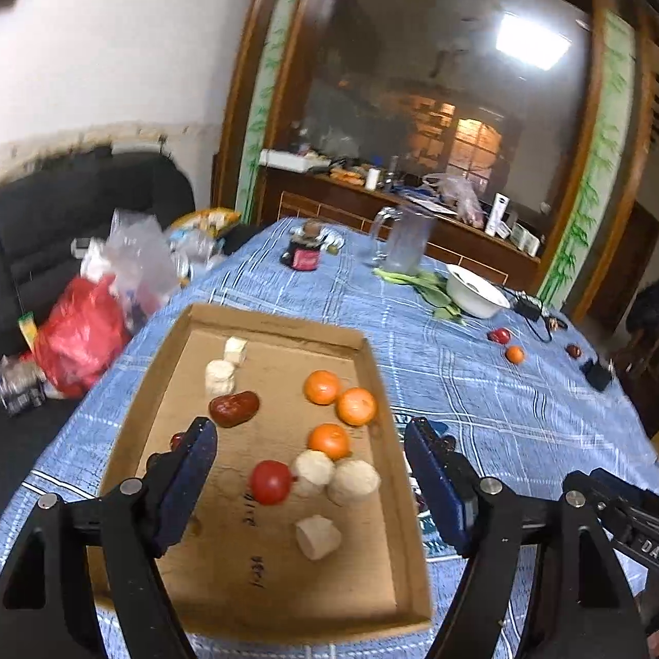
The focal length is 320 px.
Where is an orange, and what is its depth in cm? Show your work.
Pixel: (357, 407)
Opposite edges: (342, 393), (369, 420)
Size in the image = sqrt((369 - 342)^2 + (420 - 393)^2) = 38 px
Real size ≈ 3.5 cm
Depth = focal length * real size / size in the image = 320 * 3.5 / 38 = 29.5 cm
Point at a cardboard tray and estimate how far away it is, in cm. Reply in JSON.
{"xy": [239, 579], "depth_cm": 15.2}
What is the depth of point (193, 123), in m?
1.250
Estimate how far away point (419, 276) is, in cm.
61.1
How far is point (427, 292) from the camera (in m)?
0.569
